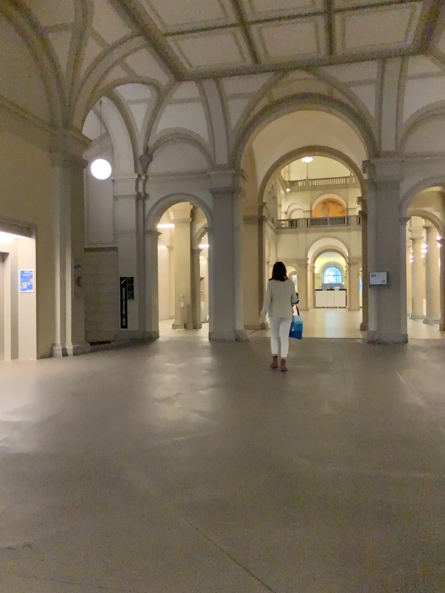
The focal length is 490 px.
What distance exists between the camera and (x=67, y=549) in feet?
7.53

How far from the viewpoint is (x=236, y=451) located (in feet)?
12.0

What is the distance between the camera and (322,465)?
3.34 m

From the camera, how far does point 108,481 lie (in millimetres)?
3102

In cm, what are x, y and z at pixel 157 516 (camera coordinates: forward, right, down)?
(261, -35, 118)

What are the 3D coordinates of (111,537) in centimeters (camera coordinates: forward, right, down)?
(239, -55, 118)

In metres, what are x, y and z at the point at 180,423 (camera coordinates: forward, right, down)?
(4.43, -0.38, 1.16)

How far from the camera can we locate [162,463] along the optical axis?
3.43 metres

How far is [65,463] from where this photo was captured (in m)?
3.46

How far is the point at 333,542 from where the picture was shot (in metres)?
2.33

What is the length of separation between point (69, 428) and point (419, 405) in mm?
3372

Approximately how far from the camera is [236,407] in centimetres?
497

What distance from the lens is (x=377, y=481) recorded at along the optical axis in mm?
3053

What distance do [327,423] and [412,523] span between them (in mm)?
1854
